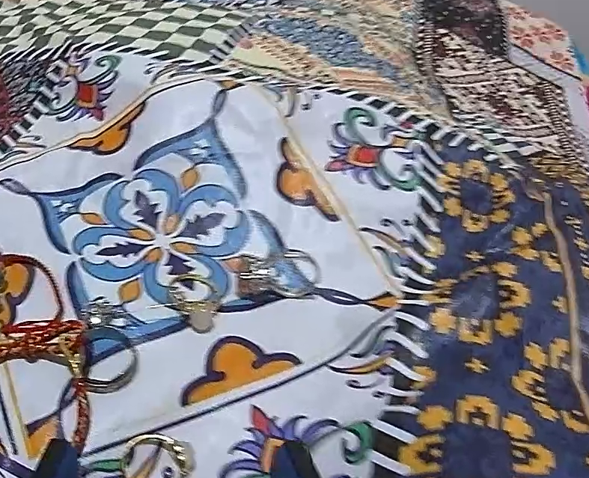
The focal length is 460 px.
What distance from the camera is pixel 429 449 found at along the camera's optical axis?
0.107 meters

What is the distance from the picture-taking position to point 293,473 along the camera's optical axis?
0.097m

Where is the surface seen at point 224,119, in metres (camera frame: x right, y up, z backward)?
(-0.029, 0.054, -0.203)

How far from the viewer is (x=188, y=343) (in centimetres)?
14.6

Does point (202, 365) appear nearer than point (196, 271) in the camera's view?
Yes

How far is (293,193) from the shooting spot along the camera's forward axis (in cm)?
19.5

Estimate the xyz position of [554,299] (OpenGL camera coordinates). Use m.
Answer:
(0.098, -0.016, -0.152)

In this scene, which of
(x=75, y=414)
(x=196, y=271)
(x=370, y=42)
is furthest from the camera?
(x=370, y=42)

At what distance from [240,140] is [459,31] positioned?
0.520m

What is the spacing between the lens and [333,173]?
0.664 ft

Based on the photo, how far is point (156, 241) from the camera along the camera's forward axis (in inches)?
6.86

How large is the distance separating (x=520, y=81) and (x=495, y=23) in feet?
0.384

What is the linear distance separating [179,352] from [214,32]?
0.656ft

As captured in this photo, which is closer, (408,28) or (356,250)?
(356,250)

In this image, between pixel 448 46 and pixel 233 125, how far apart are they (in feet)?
1.548

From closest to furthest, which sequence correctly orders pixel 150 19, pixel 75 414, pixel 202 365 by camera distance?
pixel 75 414
pixel 202 365
pixel 150 19

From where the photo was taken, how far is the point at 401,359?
147 mm

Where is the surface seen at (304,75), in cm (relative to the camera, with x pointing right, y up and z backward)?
(1.0, 9.0, -24.6)

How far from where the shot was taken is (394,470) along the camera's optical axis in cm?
10.5

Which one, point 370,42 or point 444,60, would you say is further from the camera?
point 444,60

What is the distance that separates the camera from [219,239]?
0.592 ft

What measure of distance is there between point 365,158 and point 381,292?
6.6cm

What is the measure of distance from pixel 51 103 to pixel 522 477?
256 mm
